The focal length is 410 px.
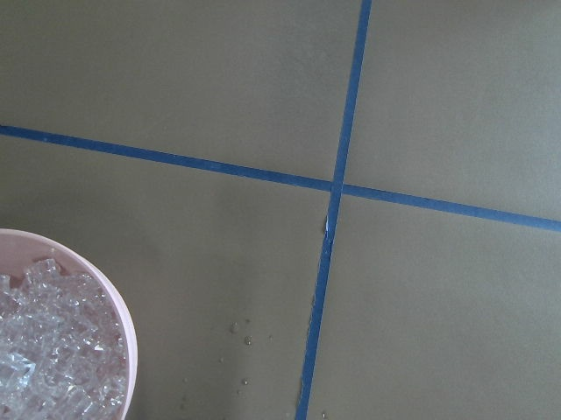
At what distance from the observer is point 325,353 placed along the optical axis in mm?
376

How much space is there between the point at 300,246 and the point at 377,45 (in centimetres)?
22.5

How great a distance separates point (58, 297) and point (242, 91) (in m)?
0.25

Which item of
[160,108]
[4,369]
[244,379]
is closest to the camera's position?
[4,369]

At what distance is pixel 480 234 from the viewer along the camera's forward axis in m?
0.40

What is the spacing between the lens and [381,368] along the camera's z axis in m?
0.38

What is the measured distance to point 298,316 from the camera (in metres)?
0.38

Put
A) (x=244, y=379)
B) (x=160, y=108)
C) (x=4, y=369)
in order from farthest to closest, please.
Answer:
(x=160, y=108), (x=244, y=379), (x=4, y=369)

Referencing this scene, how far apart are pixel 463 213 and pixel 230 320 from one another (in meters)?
0.25

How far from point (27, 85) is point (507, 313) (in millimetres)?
523

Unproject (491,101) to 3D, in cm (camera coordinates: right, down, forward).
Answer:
(21.6, -11.1, 41.7)

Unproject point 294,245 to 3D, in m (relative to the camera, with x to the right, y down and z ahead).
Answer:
(0.013, 0.035, 0.390)

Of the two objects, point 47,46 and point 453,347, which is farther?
point 47,46

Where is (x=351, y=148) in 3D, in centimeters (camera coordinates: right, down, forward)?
(7.0, -6.1, 40.6)

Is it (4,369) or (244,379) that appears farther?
(244,379)

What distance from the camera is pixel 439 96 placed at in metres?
0.42

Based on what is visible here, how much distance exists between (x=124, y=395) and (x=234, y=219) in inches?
6.94

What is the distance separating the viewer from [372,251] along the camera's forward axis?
391mm

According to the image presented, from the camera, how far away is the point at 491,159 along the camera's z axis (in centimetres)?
40.8

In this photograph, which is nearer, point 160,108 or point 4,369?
point 4,369

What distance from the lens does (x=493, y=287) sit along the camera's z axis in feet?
1.28

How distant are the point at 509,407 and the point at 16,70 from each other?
1.905ft

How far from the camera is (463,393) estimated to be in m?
0.37
